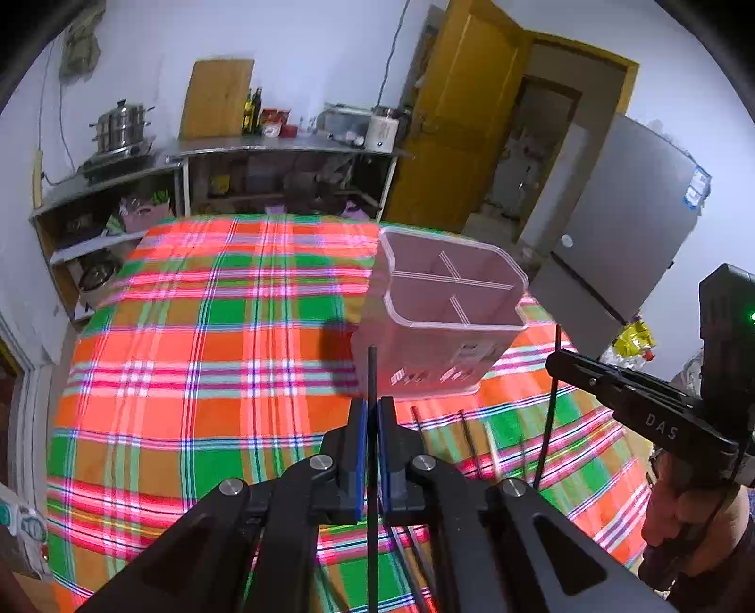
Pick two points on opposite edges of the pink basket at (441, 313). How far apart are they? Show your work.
True span ≈ 17.3 cm
Edges: (427, 397), (454, 236)
Apparent span = √((454 − 427)² + (397 − 236)²) = 163 px
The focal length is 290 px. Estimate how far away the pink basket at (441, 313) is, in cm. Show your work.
Depth = focal length × true span ÷ apparent span = 290 × 17.3 ÷ 163 = 30.8 cm
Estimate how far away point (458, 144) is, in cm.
152.4
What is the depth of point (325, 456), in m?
0.084
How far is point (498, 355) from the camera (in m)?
0.282
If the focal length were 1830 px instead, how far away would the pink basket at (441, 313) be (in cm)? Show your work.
Depth = focal length × true span ÷ apparent span = 1830 × 17.3 ÷ 163 = 194.2 cm
